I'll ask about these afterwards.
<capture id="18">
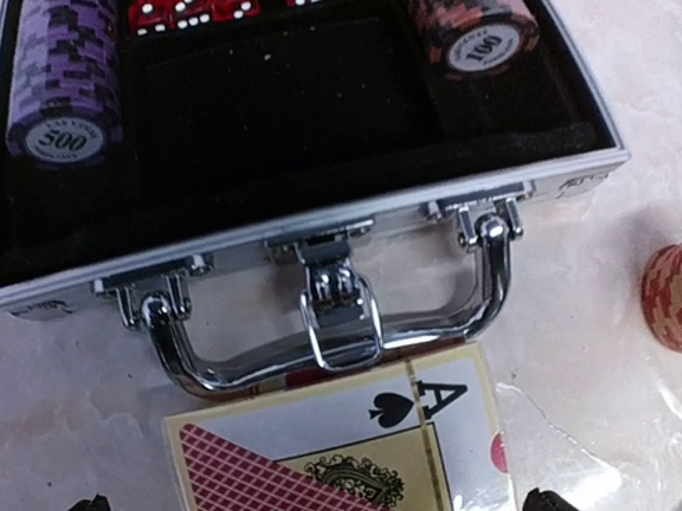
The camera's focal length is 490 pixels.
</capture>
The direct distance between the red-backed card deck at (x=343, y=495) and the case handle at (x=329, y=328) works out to 5 centimeters.
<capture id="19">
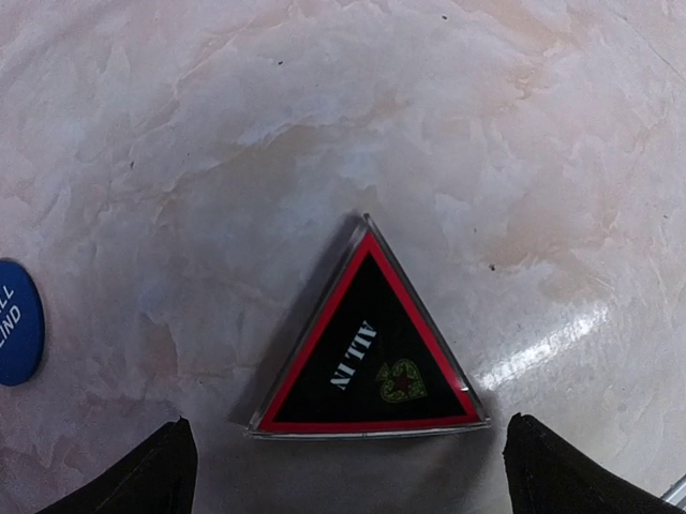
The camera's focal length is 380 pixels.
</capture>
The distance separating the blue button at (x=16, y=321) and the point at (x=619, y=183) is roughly 23 centimeters.
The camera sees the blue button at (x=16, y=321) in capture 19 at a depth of 10 centimeters.
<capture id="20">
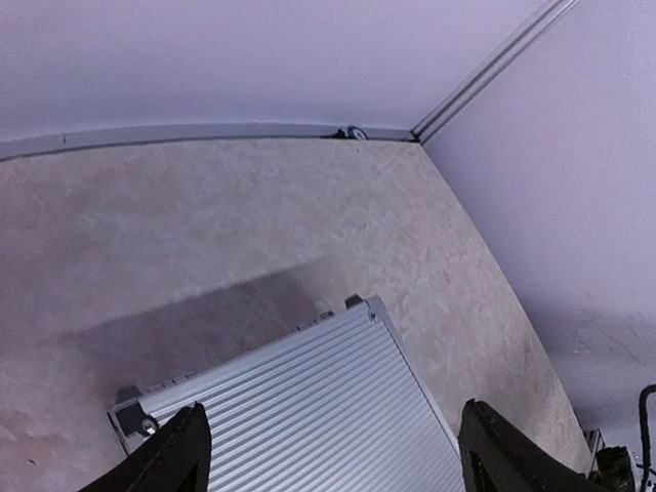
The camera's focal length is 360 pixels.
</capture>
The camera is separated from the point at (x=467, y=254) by 54 centimeters.
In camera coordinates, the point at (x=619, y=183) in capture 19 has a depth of 11 centimeters.
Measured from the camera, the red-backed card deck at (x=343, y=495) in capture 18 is 12 centimeters away.
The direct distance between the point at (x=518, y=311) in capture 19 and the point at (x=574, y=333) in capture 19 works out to 2 centimeters.
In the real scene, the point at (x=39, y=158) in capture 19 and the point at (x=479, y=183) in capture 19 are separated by 16 centimeters, point to point.
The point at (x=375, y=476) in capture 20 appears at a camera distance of 20 centimeters.
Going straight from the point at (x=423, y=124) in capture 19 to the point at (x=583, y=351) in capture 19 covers 9 centimeters.
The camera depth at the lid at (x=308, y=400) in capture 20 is 20 centimeters.
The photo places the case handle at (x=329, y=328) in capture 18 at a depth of 14 centimeters.
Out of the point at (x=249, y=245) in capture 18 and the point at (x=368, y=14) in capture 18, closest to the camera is the point at (x=249, y=245) in capture 18.
